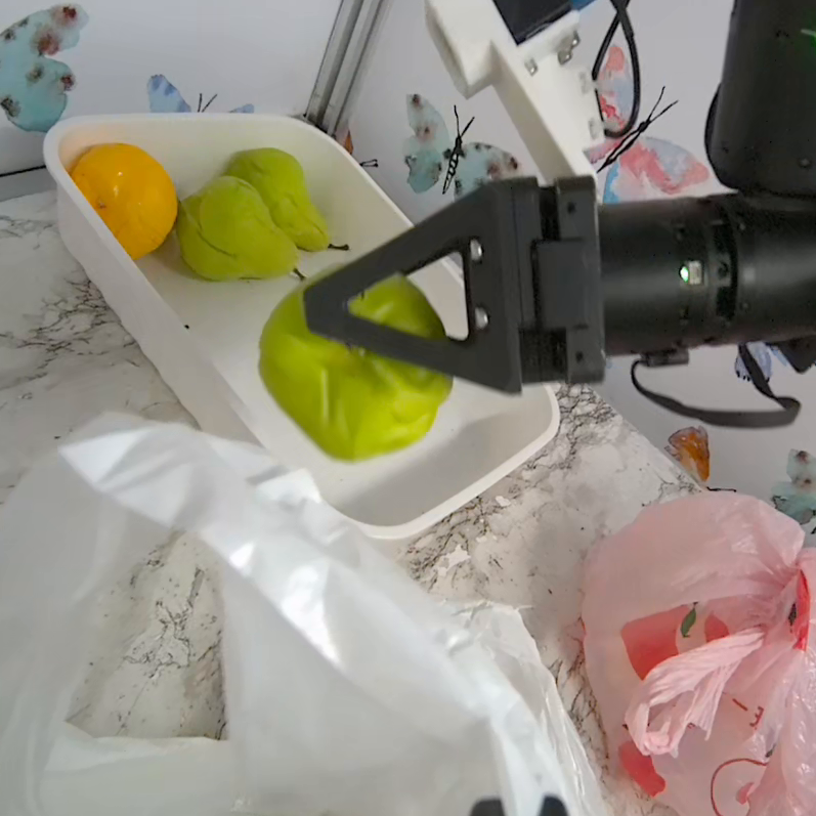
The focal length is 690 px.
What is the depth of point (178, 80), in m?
0.60
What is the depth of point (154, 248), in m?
0.48
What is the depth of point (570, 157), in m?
0.25
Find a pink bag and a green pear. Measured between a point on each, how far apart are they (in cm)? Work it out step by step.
Pink bag: at (754, 698), depth: about 40.5 cm
Green pear: at (235, 242), depth: about 50.6 cm
Offset in the image plane: about 44.1 cm
Depth offset = 50.6 - 40.5 = 10.1 cm
Straight-line distance = sqrt(offset in the image plane^2 + depth offset^2) = sqrt(44.1^2 + 10.1^2) = 45.2 cm
